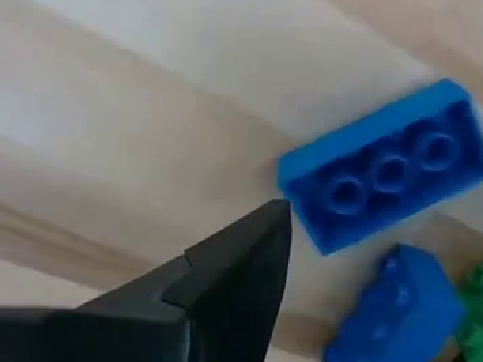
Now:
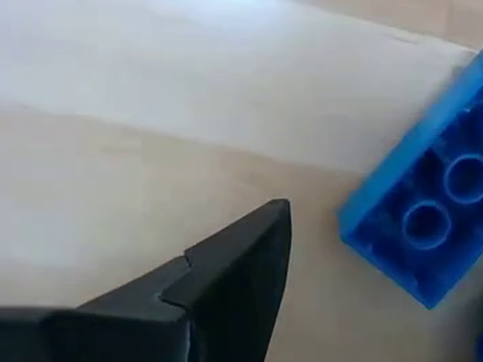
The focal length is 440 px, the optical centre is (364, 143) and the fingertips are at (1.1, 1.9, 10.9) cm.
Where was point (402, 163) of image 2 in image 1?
[345, 149]
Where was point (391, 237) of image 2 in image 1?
[313, 196]
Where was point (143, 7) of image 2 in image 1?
out of view
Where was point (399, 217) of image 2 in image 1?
[325, 182]
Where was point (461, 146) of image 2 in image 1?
[397, 149]
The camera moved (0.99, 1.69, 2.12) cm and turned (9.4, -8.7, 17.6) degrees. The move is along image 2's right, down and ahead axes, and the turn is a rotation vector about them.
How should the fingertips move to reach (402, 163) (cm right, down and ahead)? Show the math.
Match in image 1: (345, 149)
Lens distortion: small
Without the rotation = (345, 149) rotated by (-9.4, 8.7, -17.6) degrees = (425, 217)
Shift in y = 217 - 163 = 54 px
Pixels from centre = 217 - 143 = 74 px
Depth = (focal length * move down - pixels from centre * move ahead) / shift = (440 * 1.69 - 74 * 2.12) / 54 = (743.6 - 156.88) / 54 = 586.72 / 54 = 10.9 cm
Right of the camera = (x - centre x) * depth / focal length = (402 - 364) * 10.9 / 440 = 0.9 cm
Down from the camera = (y - centre y) * depth / focal length = (163 - 143) * 10.9 / 440 = 0.5 cm
From the fingertips = (right, down, depth) - fingertips = (0.9, 0.5, 10.9) - (1.1, 1.9, 10.9) = (-0.2, -1.4, 0.0) cm
Would closing now pinch that exact spot? maybe
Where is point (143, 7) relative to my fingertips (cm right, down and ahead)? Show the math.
Match in image 1: out of view, so can't triangulate
Depth ≈ 11.1 cm
Right of the camera = (x - centre x) * depth / focal length = (143 - 364) * 11.1 / 440 = -5.6 cm
Down from the camera = (y - centre y) * depth / focal length = (7 - 143) * 11.1 / 440 = -3.4 cm
From the fingertips = (right, down, depth) - fingertips = (-5.6, -3.4, 11.1) - (1.1, 1.9, 10.9) = (-6.7, -5.3, 0.2) cm
Would closing now pinch that exact spot? no
